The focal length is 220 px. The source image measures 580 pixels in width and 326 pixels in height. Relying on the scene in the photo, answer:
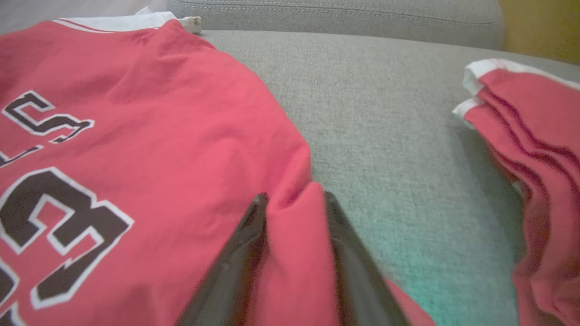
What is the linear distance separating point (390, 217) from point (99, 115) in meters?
0.18

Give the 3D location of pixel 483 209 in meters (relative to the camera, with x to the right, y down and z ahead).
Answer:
(0.105, 0.015, 0.118)

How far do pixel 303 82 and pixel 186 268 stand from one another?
0.14 metres

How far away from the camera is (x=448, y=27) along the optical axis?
1.028 ft

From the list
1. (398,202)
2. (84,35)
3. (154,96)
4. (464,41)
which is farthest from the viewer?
(464,41)

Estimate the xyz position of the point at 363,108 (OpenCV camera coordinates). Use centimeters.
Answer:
(5.1, -5.0, 15.4)

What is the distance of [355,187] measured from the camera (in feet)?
0.41

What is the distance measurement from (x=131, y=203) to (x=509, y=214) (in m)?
0.20

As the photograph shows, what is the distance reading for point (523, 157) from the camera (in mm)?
102

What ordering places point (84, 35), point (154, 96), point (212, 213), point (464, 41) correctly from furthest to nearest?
point (464, 41) → point (84, 35) → point (154, 96) → point (212, 213)

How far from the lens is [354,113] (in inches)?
5.99

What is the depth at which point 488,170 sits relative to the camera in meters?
0.13

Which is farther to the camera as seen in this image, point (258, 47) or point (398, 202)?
point (258, 47)

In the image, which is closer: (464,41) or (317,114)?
(317,114)

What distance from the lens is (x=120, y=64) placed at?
156 mm

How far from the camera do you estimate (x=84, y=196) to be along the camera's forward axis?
0.363 feet

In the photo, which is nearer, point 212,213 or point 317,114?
point 212,213

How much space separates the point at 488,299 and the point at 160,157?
0.18m

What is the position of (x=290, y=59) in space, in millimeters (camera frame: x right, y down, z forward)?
(0, -100, 181)

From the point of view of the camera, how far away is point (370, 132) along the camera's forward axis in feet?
0.47

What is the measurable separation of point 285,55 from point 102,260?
0.597ft

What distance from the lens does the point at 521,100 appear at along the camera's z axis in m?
0.11
